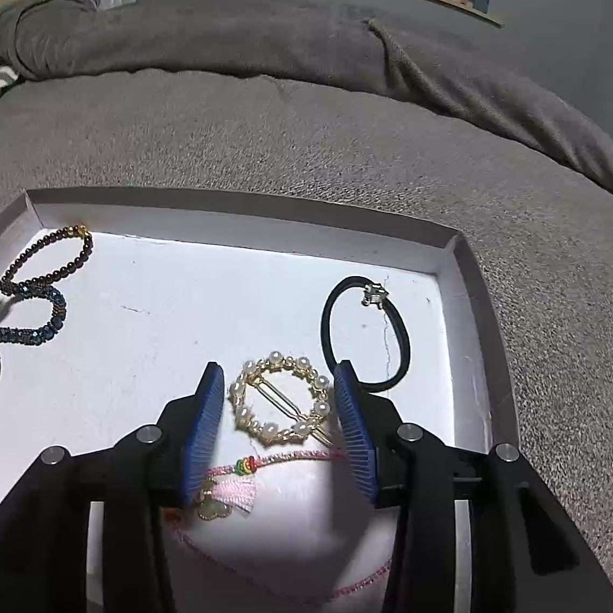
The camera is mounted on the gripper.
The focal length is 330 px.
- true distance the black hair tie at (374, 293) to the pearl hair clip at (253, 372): 7 centimetres
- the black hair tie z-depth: 16 centimetres
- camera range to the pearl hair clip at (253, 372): 14 centimetres
